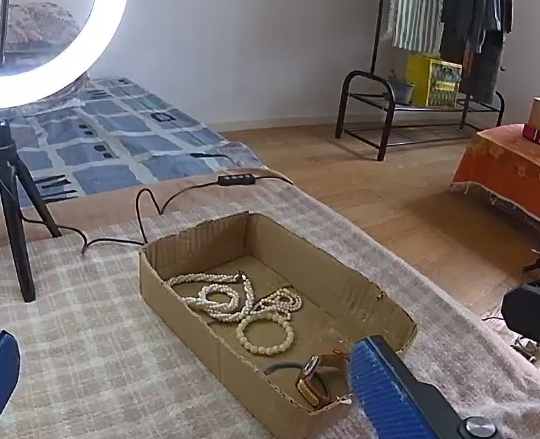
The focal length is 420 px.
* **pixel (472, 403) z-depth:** 376 mm
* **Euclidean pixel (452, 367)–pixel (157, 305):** 333 mm
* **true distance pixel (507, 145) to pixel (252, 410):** 1662 mm
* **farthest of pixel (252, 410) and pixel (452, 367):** pixel (452, 367)
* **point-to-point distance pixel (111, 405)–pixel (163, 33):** 1649 mm
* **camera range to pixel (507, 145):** 1554 mm
